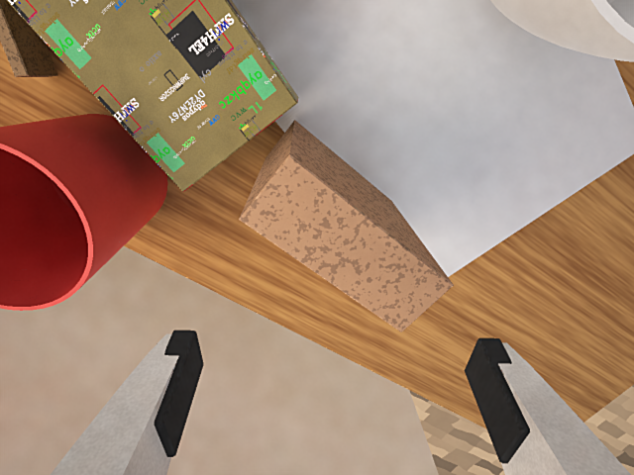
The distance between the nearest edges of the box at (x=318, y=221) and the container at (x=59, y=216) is 3.4 inches.
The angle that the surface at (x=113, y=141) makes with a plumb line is 1°.
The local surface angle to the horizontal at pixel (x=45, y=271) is 90°.
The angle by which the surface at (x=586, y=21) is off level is 88°.
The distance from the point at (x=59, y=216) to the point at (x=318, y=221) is 10.1 inches.
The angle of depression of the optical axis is 66°.
